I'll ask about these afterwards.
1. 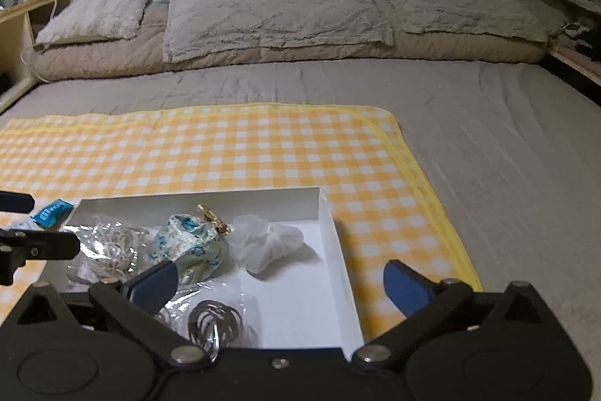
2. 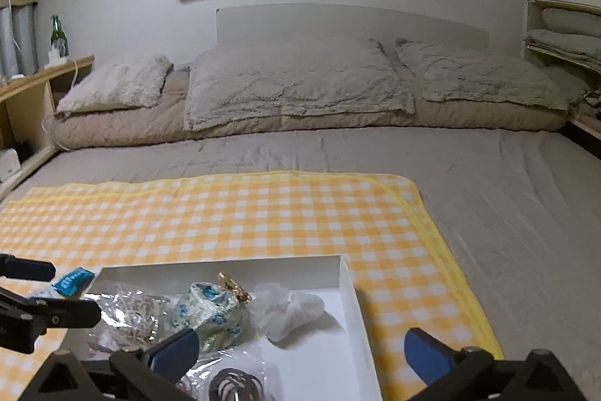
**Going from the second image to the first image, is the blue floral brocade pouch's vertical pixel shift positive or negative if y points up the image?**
Positive

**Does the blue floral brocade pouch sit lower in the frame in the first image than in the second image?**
No

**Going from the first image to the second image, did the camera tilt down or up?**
Up

